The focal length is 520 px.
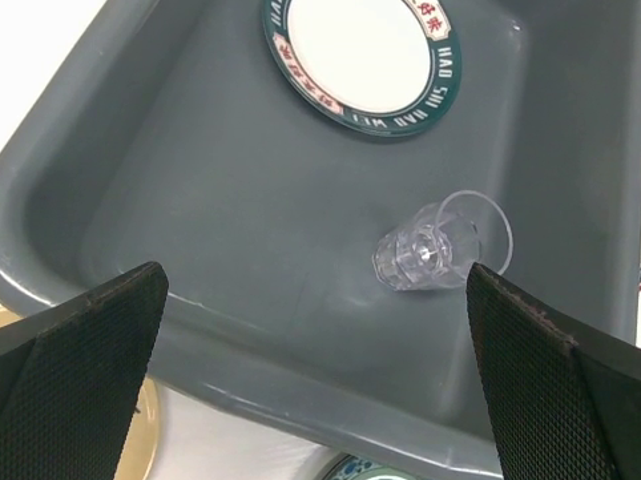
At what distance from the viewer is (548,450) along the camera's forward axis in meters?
0.091

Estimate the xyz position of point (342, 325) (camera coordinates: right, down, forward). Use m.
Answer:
(0.017, 0.066, 0.411)

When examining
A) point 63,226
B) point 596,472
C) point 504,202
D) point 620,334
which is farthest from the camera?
point 504,202

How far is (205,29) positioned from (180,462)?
1.058 feet

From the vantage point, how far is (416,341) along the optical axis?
1.424 ft

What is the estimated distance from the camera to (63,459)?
9.6 cm

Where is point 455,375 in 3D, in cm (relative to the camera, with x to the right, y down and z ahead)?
(11.3, 11.3, 43.7)

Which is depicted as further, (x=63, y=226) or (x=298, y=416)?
(x=63, y=226)

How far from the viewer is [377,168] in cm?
45.8

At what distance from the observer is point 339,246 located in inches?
16.76

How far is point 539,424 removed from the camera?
0.095 m

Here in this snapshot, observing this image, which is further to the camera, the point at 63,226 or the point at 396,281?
the point at 396,281

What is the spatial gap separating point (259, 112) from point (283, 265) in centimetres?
12.7

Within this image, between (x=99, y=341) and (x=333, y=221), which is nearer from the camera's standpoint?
(x=99, y=341)

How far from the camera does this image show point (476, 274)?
0.448ft

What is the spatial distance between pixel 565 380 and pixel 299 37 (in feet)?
1.378

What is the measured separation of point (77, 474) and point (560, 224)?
15.64 inches

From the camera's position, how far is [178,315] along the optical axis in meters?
0.364

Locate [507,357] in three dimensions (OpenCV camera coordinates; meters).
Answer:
(0.040, 0.025, 0.111)

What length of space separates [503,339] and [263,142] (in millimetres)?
332

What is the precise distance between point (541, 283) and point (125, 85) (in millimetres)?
328

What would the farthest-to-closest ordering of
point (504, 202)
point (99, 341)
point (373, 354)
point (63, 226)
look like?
1. point (504, 202)
2. point (373, 354)
3. point (63, 226)
4. point (99, 341)

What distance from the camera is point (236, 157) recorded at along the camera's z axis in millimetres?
408
